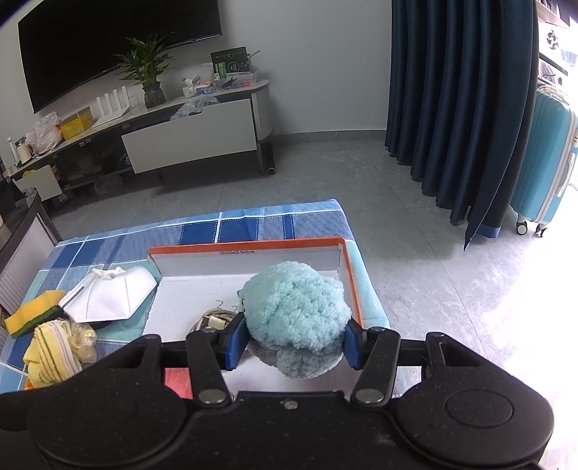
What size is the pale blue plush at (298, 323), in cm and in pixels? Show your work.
True span ≈ 5.4 cm
Edge pixels: (286, 261), (309, 377)
Span in the image = sqrt((309 - 286)^2 + (377 - 261)^2) = 118 px
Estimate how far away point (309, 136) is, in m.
1.519
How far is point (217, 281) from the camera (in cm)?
30.9
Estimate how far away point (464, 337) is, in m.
0.606
